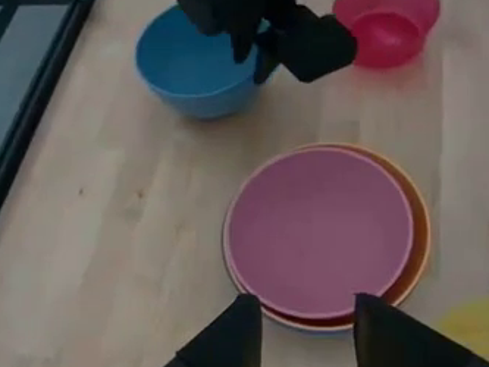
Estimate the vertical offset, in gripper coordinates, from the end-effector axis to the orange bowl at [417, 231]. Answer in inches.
down: 2.7 in
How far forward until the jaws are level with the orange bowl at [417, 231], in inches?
approx. 10.2 in
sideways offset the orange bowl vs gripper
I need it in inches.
right: 4.2 in
